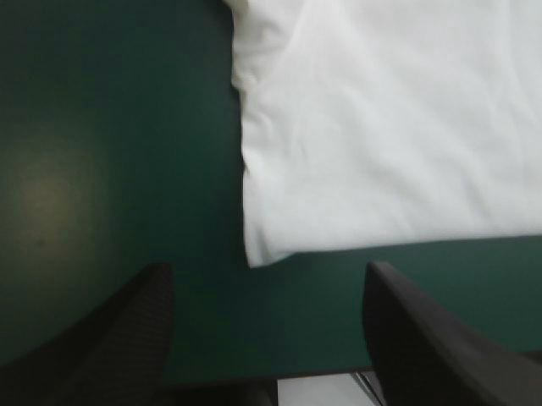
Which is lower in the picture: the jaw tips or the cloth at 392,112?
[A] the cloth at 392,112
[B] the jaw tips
B
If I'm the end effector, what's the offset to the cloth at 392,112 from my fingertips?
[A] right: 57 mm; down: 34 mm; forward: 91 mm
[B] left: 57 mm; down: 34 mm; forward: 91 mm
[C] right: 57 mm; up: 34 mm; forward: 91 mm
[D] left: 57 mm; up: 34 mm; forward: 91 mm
C
